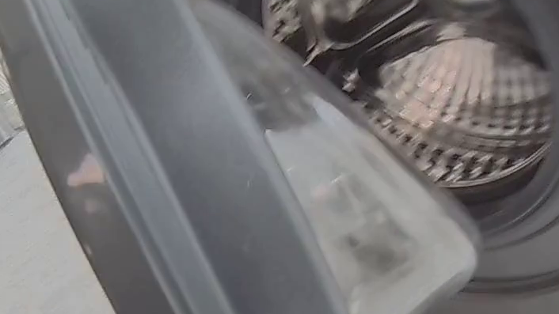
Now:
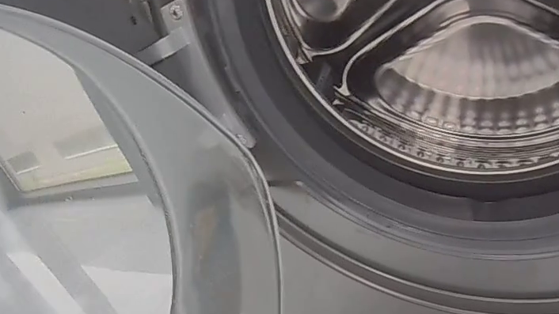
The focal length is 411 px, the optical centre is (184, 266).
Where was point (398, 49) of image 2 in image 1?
[401, 51]
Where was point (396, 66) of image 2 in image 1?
[398, 64]
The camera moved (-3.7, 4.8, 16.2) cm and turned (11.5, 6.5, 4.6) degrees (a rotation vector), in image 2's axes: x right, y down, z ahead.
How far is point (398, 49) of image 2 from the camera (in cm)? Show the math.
Same point in image 1: (401, 51)
Lens distortion: too large to triangulate
Estimated depth: about 43.8 cm
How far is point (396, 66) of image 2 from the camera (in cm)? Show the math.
Same point in image 1: (398, 64)
Lens distortion: too large to triangulate
Estimated depth: about 44.8 cm
